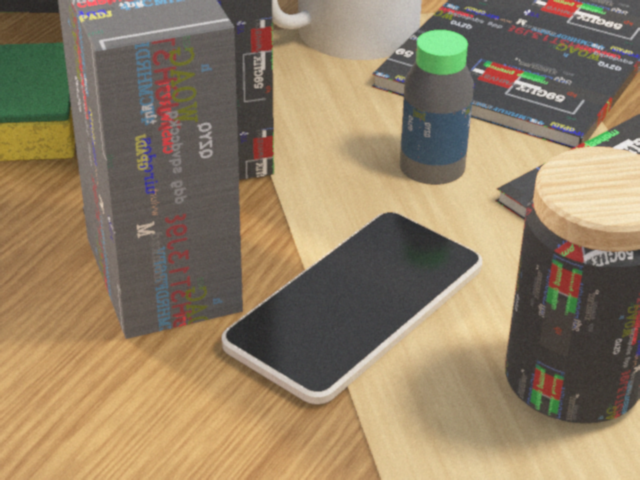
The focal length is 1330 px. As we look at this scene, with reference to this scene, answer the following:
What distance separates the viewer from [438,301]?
2.420 feet

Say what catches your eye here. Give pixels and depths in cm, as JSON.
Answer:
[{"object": "box", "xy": [158, 155], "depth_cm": 65.7}, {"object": "bottle", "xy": [437, 110], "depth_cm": 80.0}]

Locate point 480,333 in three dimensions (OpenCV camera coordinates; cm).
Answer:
(8.8, 5.1, 72.7)

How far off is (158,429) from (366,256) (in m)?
0.168

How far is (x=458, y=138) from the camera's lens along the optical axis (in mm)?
818

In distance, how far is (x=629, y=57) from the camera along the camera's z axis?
93.9cm

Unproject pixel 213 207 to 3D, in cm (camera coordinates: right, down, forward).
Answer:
(-5.5, -1.7, 68.9)

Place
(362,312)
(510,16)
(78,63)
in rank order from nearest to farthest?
1. (78,63)
2. (362,312)
3. (510,16)

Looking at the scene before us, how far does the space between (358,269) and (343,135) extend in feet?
0.488

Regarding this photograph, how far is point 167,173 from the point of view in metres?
0.665

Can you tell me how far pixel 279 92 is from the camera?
918 millimetres

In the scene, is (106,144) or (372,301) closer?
(106,144)

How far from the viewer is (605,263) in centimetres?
60.4

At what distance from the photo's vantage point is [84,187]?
752 mm

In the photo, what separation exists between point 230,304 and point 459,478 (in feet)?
0.549

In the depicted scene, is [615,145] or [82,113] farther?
[615,145]

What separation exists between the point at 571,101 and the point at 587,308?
0.303m

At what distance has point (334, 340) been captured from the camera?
709 millimetres
